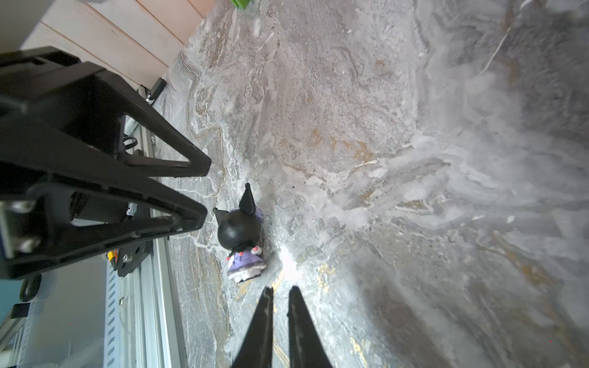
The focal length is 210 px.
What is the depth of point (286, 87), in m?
0.21
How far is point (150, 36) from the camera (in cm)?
45.8
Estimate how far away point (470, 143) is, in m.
0.12
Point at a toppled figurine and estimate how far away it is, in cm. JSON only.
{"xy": [240, 223], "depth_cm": 15.7}
